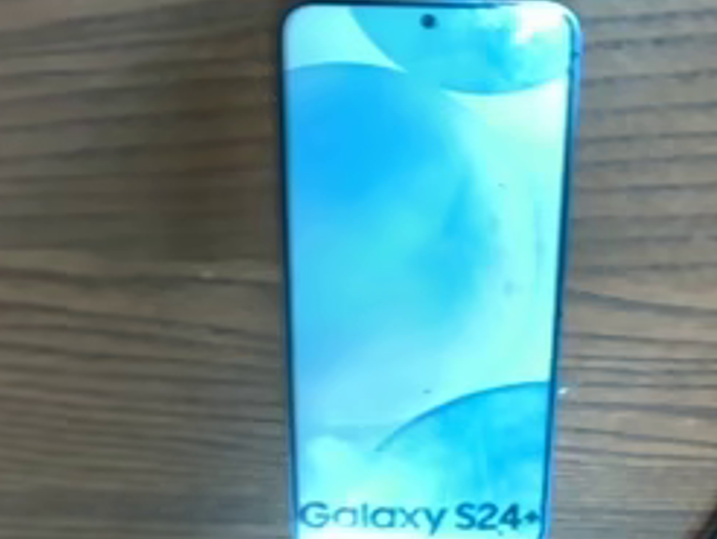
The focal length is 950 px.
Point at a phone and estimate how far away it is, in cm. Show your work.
Location: (429, 80)
Endpoints: (287, 278), (561, 278)
Span in pixels = 561 − 287 = 274 px
True span ≈ 7.4 cm
Depth = focal length × true span / span in pixels = 950 × 7.4 / 274 = 25.7 cm
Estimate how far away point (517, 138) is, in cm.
24.4
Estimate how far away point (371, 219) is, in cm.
25.0
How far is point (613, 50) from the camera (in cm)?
24.6
